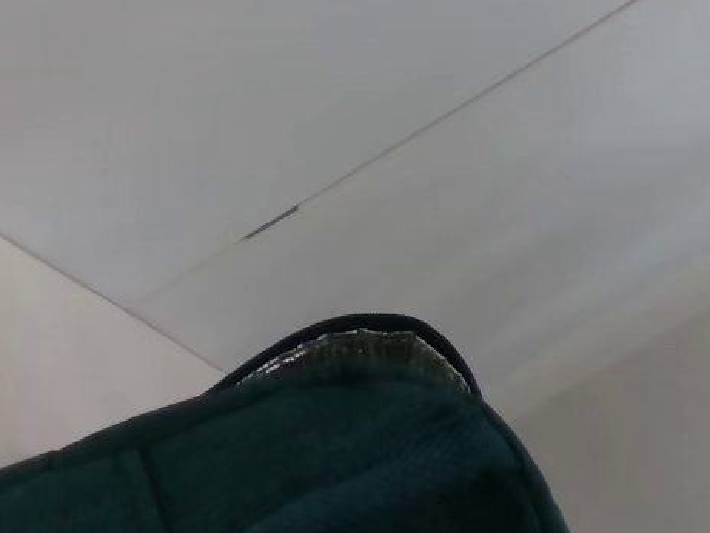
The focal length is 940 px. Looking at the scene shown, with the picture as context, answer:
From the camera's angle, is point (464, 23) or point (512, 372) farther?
point (512, 372)

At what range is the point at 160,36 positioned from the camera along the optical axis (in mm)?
472

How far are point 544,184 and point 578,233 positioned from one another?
0.17 metres

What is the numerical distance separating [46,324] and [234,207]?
0.500 feet

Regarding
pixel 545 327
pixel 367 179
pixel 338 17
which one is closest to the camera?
pixel 338 17

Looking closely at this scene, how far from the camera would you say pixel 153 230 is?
61.1 cm

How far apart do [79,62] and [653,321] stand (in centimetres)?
121.0

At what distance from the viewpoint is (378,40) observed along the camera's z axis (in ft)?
1.83

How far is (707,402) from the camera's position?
5.304 ft

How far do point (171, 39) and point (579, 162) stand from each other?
0.46 meters

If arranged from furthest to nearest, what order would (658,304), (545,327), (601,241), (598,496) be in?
1. (598,496)
2. (658,304)
3. (545,327)
4. (601,241)

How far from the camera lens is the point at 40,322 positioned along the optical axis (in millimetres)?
531

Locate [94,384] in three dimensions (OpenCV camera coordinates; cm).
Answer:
(-15.3, 7.0, 55.5)

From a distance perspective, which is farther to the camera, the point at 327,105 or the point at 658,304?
the point at 658,304

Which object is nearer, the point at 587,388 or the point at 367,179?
the point at 367,179

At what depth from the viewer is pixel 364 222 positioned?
0.74 m

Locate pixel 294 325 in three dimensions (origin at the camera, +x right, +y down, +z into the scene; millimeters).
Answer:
(-54, 54, 843)

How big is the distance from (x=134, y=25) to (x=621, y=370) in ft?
4.50

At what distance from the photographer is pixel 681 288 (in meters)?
1.40

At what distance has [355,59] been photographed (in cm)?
56.0

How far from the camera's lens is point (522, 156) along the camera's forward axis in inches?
30.43

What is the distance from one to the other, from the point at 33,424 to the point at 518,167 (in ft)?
1.54

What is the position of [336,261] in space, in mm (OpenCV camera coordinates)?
(-15, -4, 773)
